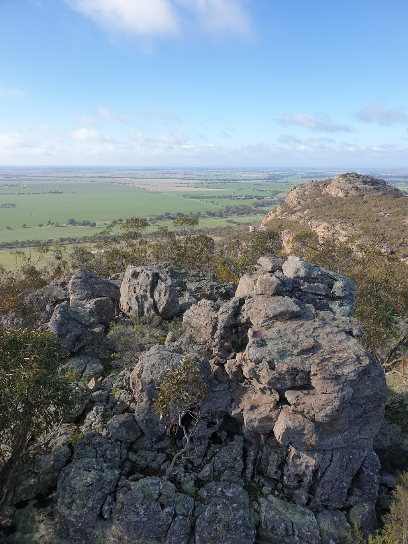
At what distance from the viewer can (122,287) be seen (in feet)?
86.8

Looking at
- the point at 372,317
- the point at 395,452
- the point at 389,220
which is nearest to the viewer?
the point at 395,452

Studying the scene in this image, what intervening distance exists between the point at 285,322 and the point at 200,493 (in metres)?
8.56

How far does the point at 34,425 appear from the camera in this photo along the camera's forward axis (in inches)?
444

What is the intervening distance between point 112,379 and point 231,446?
7.85 metres

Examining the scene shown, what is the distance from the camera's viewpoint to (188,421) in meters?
15.0

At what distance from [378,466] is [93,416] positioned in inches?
540

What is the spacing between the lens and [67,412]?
39.2ft

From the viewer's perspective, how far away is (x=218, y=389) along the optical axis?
1542cm

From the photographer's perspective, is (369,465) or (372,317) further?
(372,317)

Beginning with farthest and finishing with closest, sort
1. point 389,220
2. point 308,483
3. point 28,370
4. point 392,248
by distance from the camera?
point 389,220 → point 392,248 → point 308,483 → point 28,370

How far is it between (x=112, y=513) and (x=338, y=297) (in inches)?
600

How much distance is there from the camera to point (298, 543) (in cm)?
1148

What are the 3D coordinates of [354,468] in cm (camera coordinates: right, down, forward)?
(688, 900, 1345)

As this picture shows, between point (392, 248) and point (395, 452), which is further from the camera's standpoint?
point (392, 248)

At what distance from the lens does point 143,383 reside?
14953mm

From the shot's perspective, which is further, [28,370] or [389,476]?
[389,476]

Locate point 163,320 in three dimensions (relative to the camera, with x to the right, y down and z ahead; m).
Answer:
(-3.38, 4.11, 24.84)

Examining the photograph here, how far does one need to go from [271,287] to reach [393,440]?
10863 mm

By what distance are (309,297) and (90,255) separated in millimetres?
40384

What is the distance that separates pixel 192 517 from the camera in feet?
39.0

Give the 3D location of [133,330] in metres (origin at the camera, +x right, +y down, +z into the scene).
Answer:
(-5.45, 4.52, 22.67)

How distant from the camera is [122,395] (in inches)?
635
